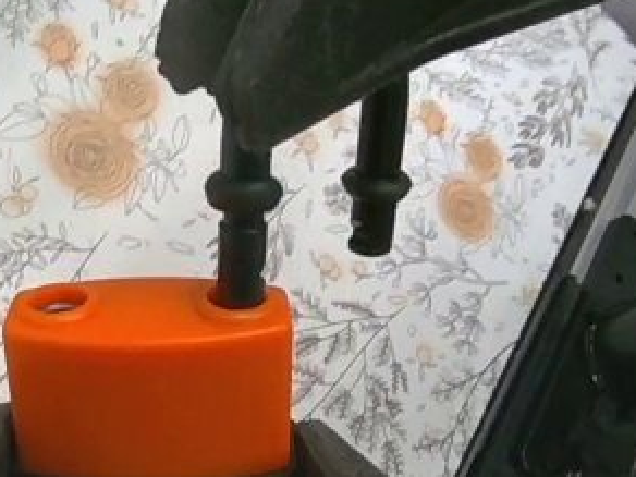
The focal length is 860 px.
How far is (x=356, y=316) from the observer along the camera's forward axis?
1.417 ft

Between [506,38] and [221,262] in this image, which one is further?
[506,38]

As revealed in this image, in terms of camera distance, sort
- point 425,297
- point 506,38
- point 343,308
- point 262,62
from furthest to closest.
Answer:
point 506,38, point 425,297, point 343,308, point 262,62

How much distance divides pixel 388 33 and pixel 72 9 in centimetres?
32.5

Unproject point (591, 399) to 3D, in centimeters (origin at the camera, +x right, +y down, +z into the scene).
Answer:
(14.8, 8.9, 49.4)

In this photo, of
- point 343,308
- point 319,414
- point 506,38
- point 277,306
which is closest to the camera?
point 277,306

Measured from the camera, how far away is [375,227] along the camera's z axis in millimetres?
136

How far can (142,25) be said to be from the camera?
0.421 meters

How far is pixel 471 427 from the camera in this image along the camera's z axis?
44.8 centimetres

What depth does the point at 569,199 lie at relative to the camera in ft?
1.832

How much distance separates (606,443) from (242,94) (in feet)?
1.439

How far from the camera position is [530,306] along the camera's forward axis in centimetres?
50.5

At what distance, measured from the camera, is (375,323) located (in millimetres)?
437

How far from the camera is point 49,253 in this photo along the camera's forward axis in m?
0.350

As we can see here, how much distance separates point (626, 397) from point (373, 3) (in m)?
0.430

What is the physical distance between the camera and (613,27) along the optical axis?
2.141ft

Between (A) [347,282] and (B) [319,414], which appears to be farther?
(A) [347,282]

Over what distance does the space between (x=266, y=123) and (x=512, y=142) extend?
1.504ft

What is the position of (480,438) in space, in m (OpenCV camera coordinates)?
(0.082, 0.103, 0.451)

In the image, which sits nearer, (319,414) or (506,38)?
(319,414)

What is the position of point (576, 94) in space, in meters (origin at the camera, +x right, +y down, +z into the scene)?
(0.163, -0.090, 0.598)

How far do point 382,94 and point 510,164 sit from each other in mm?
424

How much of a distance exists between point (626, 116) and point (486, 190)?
16.9cm
